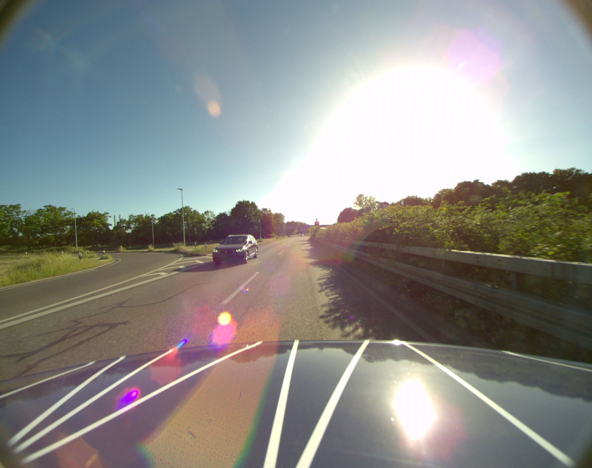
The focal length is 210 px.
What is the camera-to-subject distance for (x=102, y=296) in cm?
623

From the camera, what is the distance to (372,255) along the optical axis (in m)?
6.76

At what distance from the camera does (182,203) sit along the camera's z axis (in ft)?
95.5

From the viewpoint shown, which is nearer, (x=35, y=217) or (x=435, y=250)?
(x=435, y=250)

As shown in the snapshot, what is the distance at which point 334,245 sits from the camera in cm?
1483

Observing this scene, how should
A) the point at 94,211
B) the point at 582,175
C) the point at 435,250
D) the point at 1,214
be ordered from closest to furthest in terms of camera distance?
1. the point at 435,250
2. the point at 1,214
3. the point at 94,211
4. the point at 582,175

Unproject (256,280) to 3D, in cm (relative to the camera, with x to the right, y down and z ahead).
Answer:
(-152, 164, 778)

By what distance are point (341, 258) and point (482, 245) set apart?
7.97 metres

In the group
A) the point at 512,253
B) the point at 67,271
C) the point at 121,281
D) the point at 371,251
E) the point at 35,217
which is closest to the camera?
the point at 512,253

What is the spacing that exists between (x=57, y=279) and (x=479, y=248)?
58.4 feet

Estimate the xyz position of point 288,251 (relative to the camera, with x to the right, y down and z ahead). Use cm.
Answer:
(-89, 146, 2044)

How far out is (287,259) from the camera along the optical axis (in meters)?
13.8

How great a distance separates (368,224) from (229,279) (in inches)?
239

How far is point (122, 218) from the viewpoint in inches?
2390

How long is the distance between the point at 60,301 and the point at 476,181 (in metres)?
75.2

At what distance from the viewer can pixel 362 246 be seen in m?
8.69

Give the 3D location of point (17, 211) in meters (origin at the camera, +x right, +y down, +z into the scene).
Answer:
(-68.12, -6.08, 50.72)

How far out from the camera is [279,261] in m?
12.8

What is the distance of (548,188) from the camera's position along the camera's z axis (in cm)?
6596

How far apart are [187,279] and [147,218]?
7032 centimetres

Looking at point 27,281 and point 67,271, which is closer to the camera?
point 27,281

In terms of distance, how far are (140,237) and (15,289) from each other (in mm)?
72610

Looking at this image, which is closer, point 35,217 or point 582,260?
point 582,260
